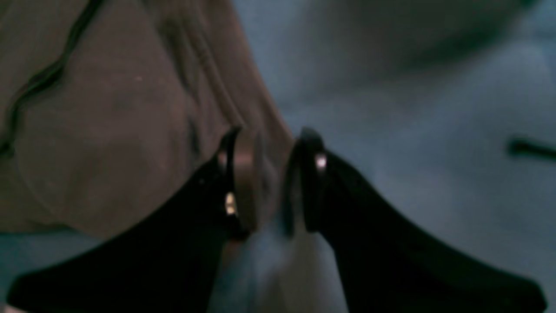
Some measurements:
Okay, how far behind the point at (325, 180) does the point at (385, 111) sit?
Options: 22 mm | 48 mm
22 mm
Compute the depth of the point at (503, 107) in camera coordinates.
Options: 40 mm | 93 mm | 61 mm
93 mm
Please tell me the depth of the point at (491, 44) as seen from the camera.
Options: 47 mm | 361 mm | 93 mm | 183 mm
93 mm
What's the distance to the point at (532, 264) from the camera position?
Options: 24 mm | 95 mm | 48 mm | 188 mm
95 mm
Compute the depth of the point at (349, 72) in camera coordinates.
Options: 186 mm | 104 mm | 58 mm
104 mm
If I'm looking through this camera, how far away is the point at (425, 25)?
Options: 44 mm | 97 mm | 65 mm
97 mm
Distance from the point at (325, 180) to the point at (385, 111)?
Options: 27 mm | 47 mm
47 mm
